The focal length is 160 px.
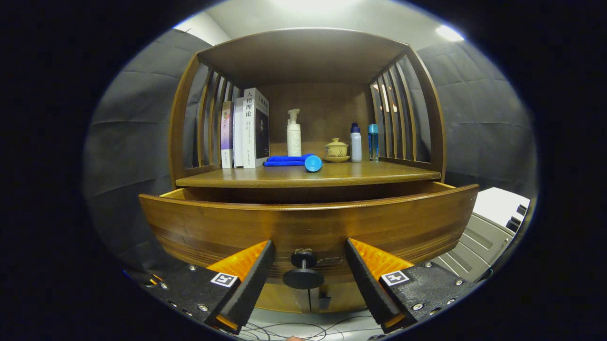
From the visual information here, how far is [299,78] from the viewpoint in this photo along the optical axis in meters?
0.49

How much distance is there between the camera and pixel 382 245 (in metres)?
0.14

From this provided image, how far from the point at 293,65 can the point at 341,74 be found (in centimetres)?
18.0

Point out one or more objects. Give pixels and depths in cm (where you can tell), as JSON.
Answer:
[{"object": "blue folded cloth", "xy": [285, 161], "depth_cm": 42.9}, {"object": "blue cylinder", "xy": [313, 163], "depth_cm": 28.5}, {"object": "white pump bottle", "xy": [294, 134], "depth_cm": 46.5}, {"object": "lidded ceramic cup", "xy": [336, 150], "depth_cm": 45.3}, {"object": "wooden drawer", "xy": [308, 222], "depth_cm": 13.9}, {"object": "dark round knob", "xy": [303, 270]}]

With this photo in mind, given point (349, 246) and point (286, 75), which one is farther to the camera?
point (286, 75)

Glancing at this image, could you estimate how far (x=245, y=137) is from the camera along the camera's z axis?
401 millimetres

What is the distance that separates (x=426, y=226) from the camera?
13.6 cm

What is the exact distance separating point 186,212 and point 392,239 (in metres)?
0.24

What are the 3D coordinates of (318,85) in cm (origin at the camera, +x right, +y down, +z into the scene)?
(5.7, -38.5, 53.0)

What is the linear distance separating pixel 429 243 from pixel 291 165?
14.87 inches

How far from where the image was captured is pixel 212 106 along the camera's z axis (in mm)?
357

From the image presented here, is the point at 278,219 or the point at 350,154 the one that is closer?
the point at 278,219

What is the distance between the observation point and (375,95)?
48.2 cm

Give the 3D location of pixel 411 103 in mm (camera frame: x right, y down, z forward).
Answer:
(271, -199, 290)

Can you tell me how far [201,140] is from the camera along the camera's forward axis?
33.3 centimetres

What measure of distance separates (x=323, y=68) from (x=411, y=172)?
45.7 centimetres

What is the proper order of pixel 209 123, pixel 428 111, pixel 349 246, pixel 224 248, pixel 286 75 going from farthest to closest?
pixel 286 75, pixel 209 123, pixel 428 111, pixel 224 248, pixel 349 246

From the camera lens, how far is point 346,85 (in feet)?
1.72
